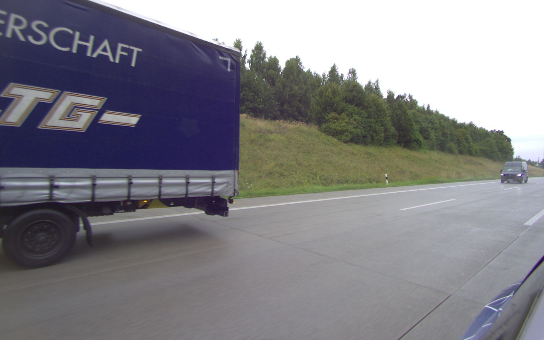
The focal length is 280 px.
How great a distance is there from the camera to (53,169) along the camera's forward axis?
13.6 ft

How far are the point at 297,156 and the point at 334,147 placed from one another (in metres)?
9.87

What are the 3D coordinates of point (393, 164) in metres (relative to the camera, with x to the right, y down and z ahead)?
(16.42, -0.29, 37.05)

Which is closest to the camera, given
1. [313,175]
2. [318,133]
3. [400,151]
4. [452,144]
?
[313,175]

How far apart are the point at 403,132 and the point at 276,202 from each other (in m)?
49.0

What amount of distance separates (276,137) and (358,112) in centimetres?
1821

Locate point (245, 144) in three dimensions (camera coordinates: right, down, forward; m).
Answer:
(-2.12, -1.93, 25.72)

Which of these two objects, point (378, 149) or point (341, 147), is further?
point (378, 149)

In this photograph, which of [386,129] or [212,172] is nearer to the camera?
[212,172]

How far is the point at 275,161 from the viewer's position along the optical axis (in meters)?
24.2

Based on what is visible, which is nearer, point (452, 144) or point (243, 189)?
point (243, 189)

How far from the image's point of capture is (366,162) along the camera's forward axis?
111 feet

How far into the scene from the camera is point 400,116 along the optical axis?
52.9 m

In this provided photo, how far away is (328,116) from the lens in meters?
41.1

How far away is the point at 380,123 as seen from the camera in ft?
149

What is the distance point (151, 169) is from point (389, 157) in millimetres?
39904

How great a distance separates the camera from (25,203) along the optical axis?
4035 mm

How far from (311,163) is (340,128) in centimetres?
1584

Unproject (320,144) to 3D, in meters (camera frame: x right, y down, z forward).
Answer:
(6.37, -2.58, 34.19)

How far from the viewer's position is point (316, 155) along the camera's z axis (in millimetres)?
29339

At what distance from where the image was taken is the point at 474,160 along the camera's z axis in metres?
73.3

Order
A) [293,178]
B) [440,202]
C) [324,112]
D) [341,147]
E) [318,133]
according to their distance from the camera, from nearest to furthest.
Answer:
1. [440,202]
2. [293,178]
3. [341,147]
4. [318,133]
5. [324,112]

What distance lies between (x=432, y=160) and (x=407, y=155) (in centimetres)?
805
